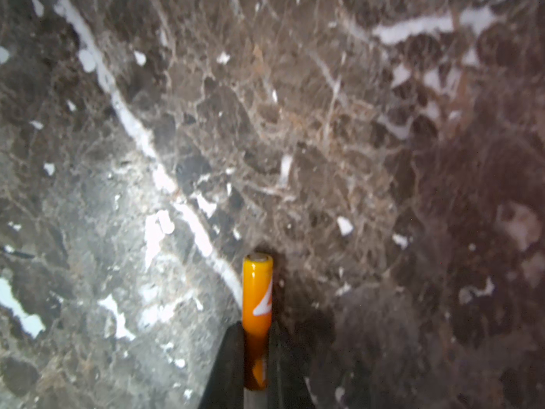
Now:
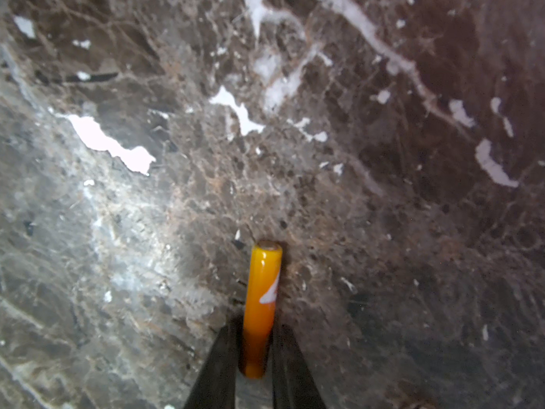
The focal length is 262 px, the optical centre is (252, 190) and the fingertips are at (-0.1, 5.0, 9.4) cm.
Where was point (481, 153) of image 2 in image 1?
out of view
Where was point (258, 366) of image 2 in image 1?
out of view
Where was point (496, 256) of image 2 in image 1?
out of view
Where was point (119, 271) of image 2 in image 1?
out of view
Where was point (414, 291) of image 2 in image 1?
out of view
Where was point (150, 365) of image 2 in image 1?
out of view
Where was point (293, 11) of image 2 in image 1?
[179, 257]
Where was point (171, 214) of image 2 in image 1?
[45, 375]
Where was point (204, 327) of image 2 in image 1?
out of view
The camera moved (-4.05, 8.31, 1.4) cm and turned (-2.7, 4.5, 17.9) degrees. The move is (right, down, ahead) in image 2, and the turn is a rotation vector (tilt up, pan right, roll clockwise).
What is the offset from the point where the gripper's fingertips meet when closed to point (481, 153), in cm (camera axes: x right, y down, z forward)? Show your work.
In image 1: out of view, so can't triangulate
Depth by eye: about 9.3 cm
Right of the camera = (x - centre x) * depth / focal length = (481 - 252) * 9.3 / 262 = 8.1 cm
Down from the camera = (y - centre y) * depth / focal length = (153 - 190) * 9.3 / 262 = -1.3 cm
From the fingertips = (right, down, depth) - fingertips = (8.1, -1.3, 9.3) - (-0.1, 5.0, 9.4) = (8.2, -6.3, -0.1) cm
Would the fingertips close on that exact spot? no
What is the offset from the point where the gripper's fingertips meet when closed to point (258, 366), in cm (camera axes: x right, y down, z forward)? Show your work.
In image 1: out of view, so can't triangulate
Depth by eye: about 9.2 cm
Right of the camera: about 0.2 cm
Down from the camera: about 5.8 cm
From the fingertips = (right, down, depth) - fingertips = (0.2, 5.8, 9.2) - (-0.1, 5.0, 9.4) = (0.3, 0.8, -0.2) cm
Would the fingertips close on that exact spot? yes
